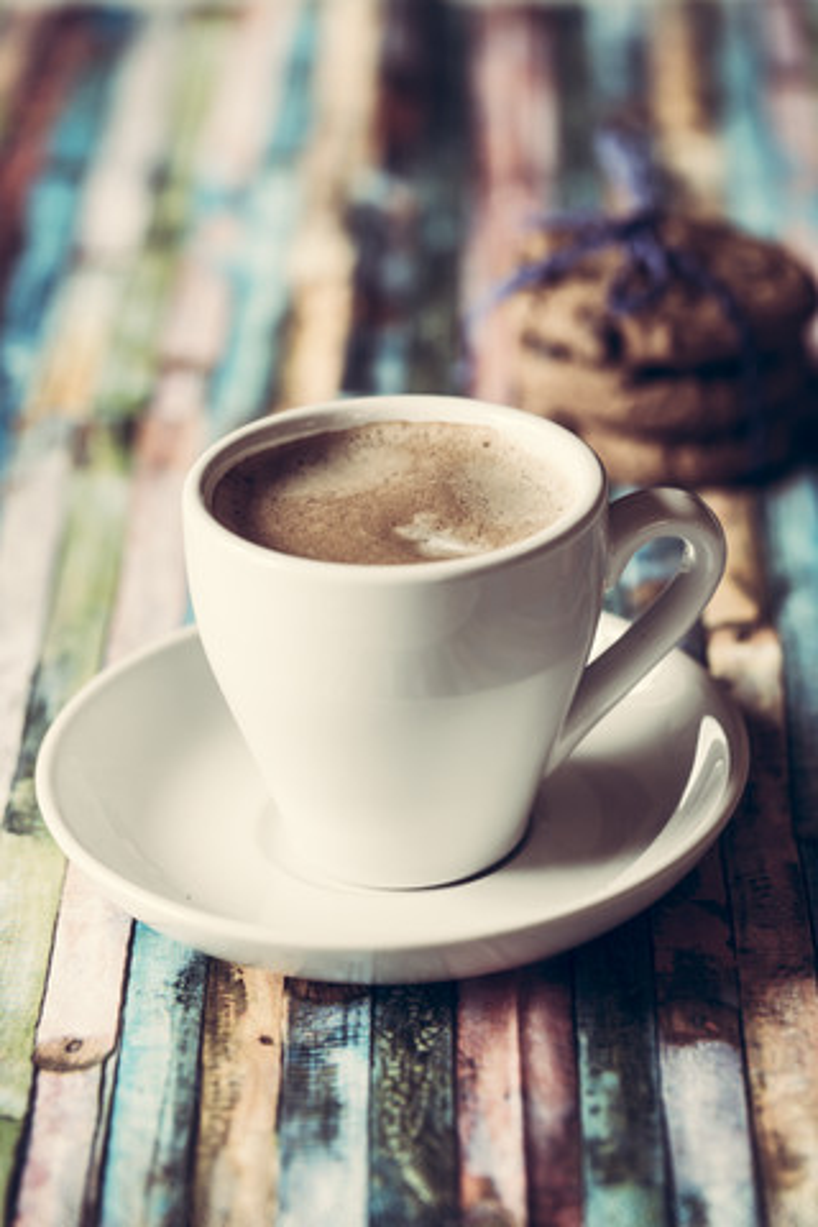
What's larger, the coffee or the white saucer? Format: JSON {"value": "white saucer"}
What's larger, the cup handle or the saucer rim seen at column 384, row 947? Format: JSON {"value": "saucer rim"}
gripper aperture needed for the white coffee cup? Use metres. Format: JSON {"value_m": 0.076}
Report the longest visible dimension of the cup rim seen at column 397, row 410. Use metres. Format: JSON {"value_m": 0.071}
